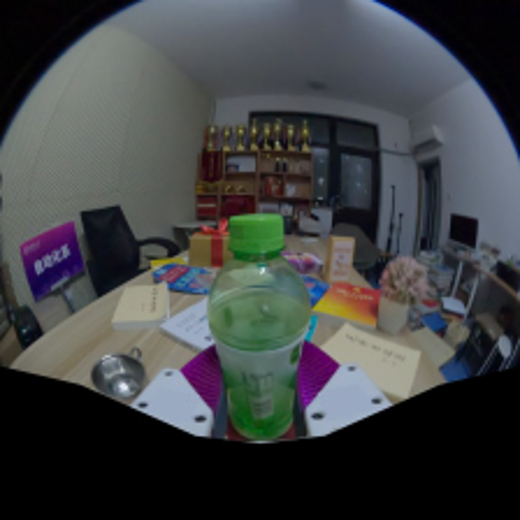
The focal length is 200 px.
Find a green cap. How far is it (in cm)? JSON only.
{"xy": [256, 233], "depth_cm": 8.6}
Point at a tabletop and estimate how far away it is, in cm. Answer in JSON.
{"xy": [140, 340], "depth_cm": 30.9}
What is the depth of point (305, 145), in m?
2.651
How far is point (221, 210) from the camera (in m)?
3.091
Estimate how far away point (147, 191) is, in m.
1.860
